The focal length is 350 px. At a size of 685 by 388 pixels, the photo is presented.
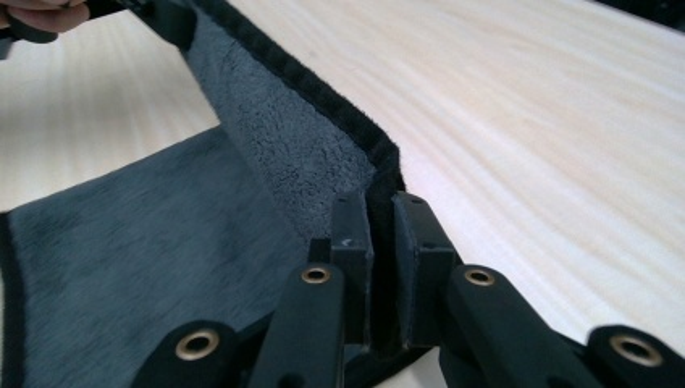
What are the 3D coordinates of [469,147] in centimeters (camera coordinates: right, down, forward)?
(8.2, -2.9, 22.6)

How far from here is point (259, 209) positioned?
205mm

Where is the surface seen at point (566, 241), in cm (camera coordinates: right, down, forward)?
(11.6, 2.5, 18.0)

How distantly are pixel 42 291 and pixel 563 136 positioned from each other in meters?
0.318

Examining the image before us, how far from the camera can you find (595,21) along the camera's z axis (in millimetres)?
307

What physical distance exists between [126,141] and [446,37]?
0.275m

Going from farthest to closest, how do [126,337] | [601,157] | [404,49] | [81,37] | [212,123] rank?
[81,37], [404,49], [212,123], [601,157], [126,337]

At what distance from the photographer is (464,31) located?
31.3 cm

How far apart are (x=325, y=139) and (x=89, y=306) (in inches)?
6.31

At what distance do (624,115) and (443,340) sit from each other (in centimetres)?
24.7

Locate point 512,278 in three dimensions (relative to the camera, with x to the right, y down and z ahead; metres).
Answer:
(0.083, 0.041, 0.170)

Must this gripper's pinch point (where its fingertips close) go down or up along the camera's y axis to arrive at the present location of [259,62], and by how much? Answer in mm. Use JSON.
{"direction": "up", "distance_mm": 52}

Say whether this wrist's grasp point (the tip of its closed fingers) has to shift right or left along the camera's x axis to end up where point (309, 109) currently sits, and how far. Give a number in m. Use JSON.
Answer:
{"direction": "left", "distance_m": 0.019}

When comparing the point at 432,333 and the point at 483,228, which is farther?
the point at 483,228

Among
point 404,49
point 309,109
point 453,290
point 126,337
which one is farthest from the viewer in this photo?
point 404,49

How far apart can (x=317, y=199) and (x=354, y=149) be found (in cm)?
2.5

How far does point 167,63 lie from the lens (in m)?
0.322

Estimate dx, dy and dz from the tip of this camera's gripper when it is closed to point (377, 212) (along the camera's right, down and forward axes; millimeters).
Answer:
(1, -1, -17)

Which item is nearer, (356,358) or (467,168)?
(356,358)

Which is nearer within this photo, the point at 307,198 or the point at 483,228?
the point at 307,198

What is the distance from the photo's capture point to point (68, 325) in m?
0.172

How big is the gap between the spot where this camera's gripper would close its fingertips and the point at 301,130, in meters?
0.035

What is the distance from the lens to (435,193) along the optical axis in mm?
206

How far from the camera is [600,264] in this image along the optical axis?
0.172m

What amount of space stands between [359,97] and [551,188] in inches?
5.63

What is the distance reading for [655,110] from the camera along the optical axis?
0.233 m

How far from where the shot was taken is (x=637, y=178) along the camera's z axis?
201mm
